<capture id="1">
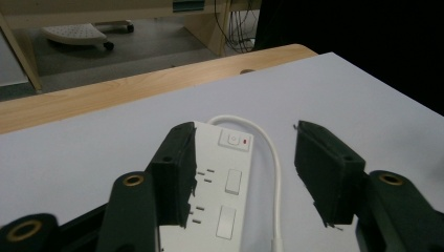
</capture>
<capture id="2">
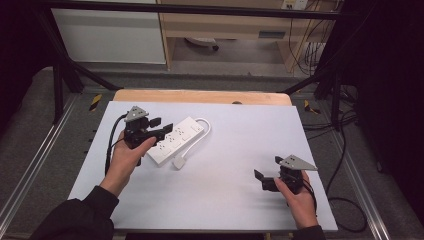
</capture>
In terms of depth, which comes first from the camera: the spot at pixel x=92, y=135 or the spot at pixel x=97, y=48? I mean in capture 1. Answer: The spot at pixel x=92, y=135, by the look of it.
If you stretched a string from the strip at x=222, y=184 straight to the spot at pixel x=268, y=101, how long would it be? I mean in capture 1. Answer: My estimate is 20.2 cm.
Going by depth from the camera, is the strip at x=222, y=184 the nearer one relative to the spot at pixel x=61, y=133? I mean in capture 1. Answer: Yep
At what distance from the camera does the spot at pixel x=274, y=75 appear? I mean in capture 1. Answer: Around 45.7 cm.
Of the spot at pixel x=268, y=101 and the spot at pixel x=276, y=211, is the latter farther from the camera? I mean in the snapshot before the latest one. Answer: Nope
